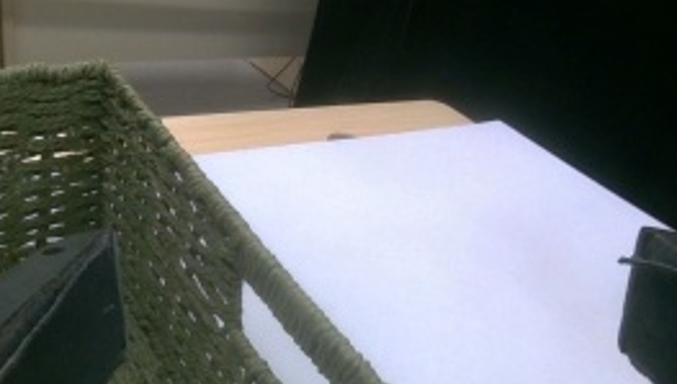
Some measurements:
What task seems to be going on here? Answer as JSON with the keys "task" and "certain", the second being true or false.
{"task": "possibly reaching into or around a woven basket on a table", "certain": false}
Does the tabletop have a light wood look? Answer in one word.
Yes
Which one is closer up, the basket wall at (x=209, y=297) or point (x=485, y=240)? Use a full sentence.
Comparing the basket wall at (x=209, y=297) and point (x=485, y=240), the smaller distance from the camera belongs to the basket wall at (x=209, y=297).
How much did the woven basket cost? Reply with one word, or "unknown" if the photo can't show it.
unknown
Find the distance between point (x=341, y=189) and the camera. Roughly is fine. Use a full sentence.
The range from the camera to point (x=341, y=189) is 0.49 m.
